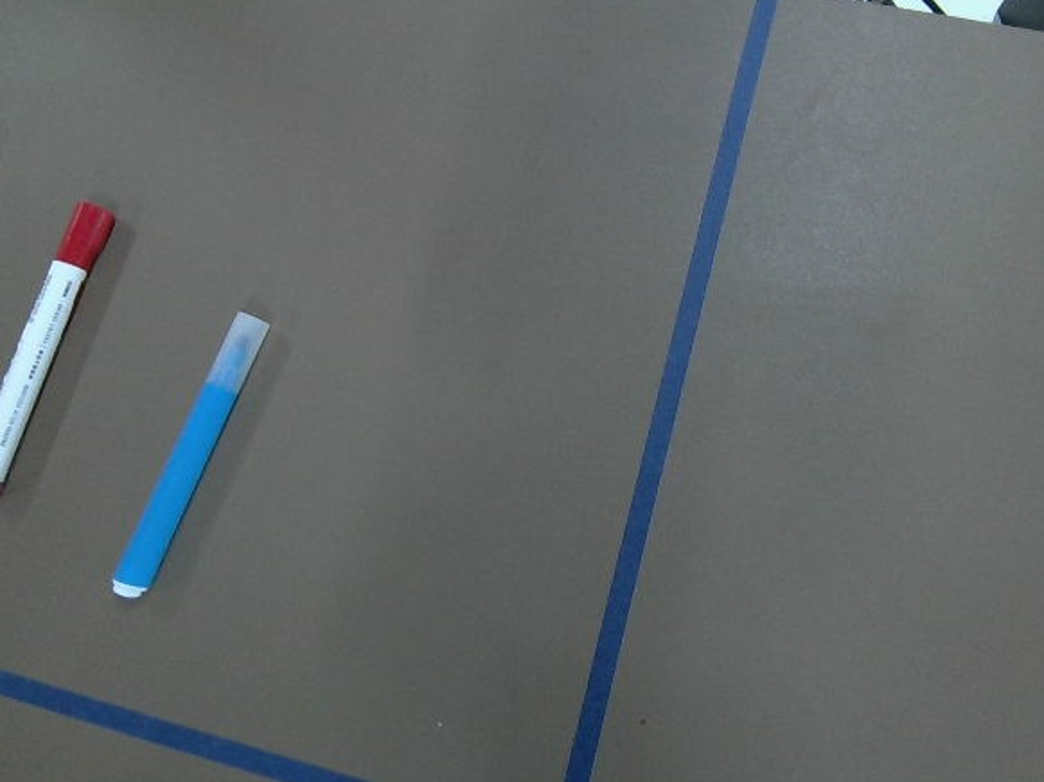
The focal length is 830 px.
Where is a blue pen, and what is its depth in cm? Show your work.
Location: (205, 423)
Edge pixels: (125, 595), (253, 316)
Apparent size = √((253 − 125)² + (595 − 316)²) = 307 px
True size ≈ 13.3 cm
Depth = focal length × true size ÷ apparent size = 830 × 13.3 ÷ 307 = 36.0 cm
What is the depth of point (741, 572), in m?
0.35
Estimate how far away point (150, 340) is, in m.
0.39
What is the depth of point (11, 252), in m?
0.41
